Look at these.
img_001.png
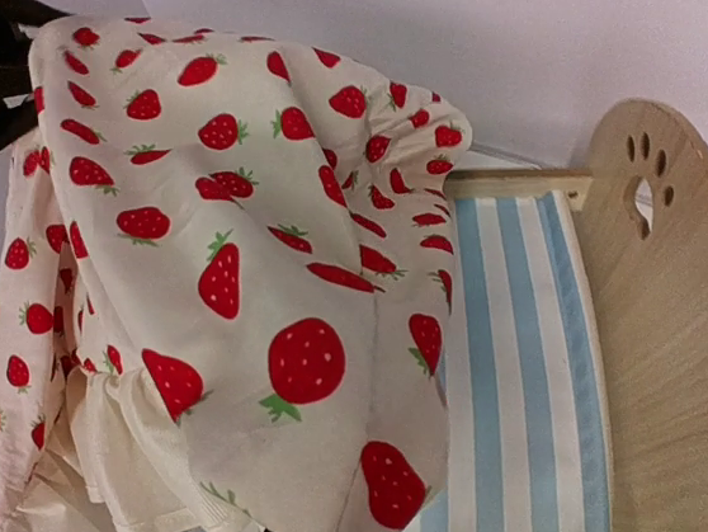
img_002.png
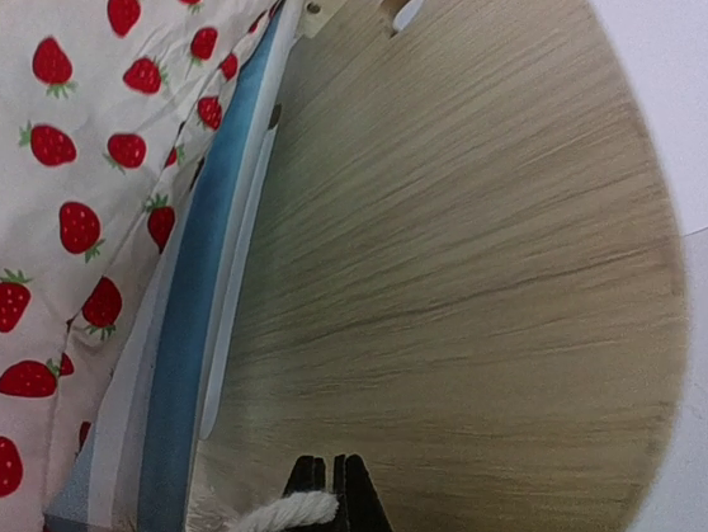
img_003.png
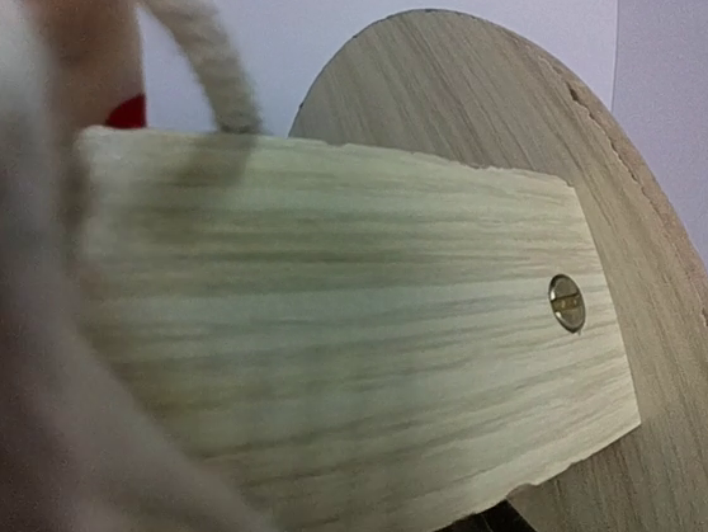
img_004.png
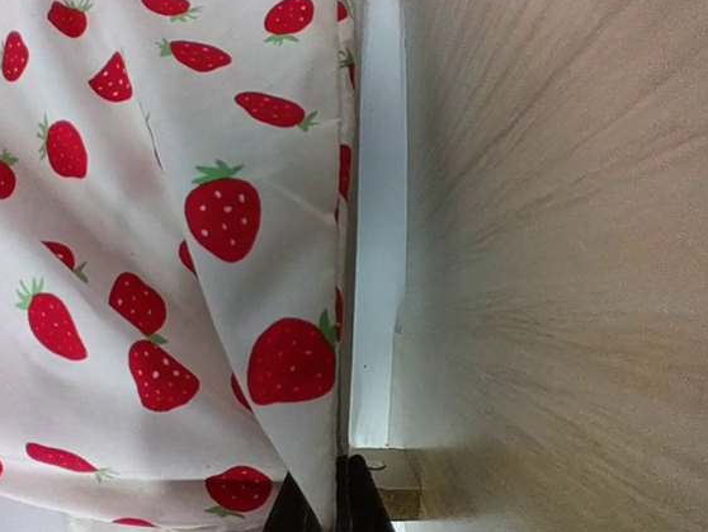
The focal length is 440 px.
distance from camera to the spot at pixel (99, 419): 12.3 cm
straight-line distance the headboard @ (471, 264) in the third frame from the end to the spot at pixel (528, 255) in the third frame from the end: 1.7 cm
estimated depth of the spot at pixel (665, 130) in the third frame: 42.3 cm
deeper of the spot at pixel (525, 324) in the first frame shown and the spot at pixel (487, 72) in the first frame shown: The spot at pixel (487, 72) in the first frame shown
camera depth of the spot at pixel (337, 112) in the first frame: 24.9 cm
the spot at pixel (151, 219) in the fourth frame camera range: 14.0 cm
